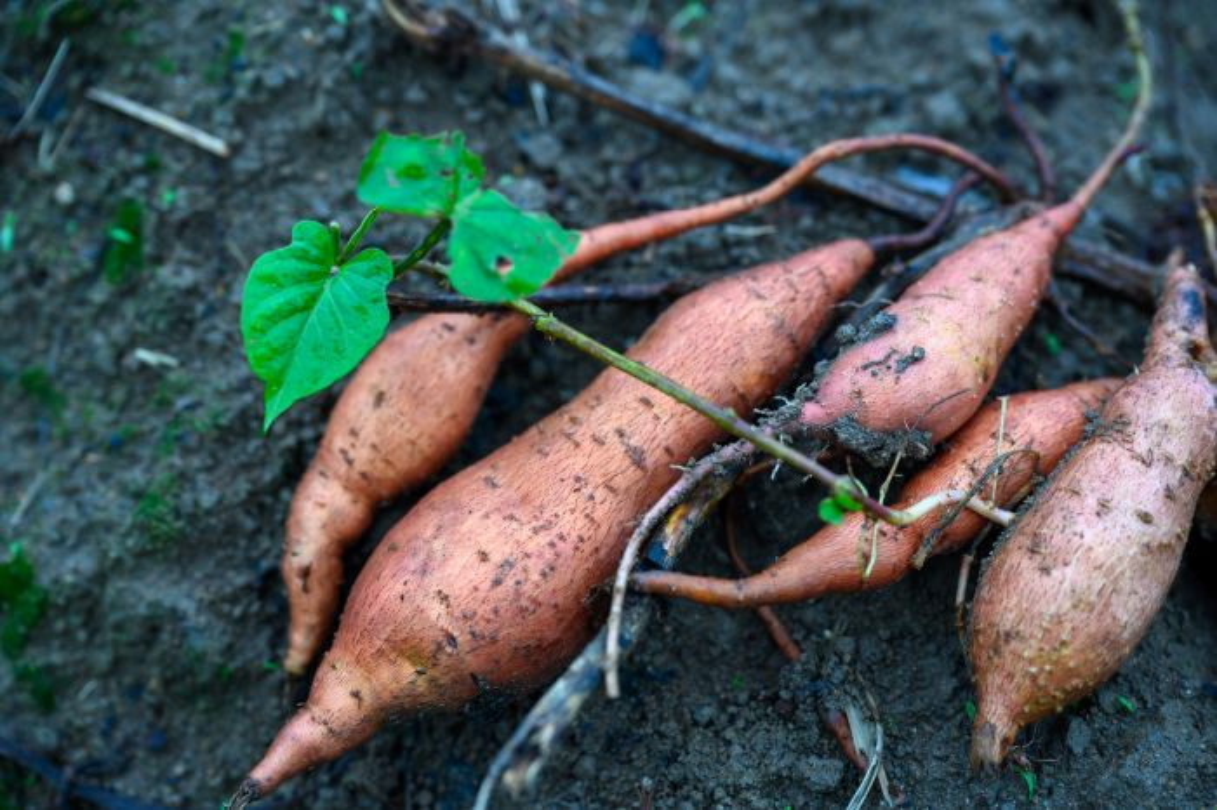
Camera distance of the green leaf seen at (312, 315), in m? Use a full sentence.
Along the camera's viewing axis, the green leaf seen at (312, 315) is 0.40 m out.
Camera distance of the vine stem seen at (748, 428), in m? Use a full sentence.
Along the camera's viewing axis, the vine stem seen at (748, 428) is 0.40 m out.
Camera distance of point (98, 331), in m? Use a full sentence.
Along the camera's viewing axis, point (98, 331) is 0.52 m out.
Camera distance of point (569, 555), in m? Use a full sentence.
Along the camera's viewing axis, point (569, 555) is 0.42 m out.
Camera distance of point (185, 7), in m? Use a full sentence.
Along the camera's viewing axis, point (185, 7) is 0.56 m out.
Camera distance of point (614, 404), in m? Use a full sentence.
Along the camera's viewing axis, point (614, 404) is 0.45 m out.
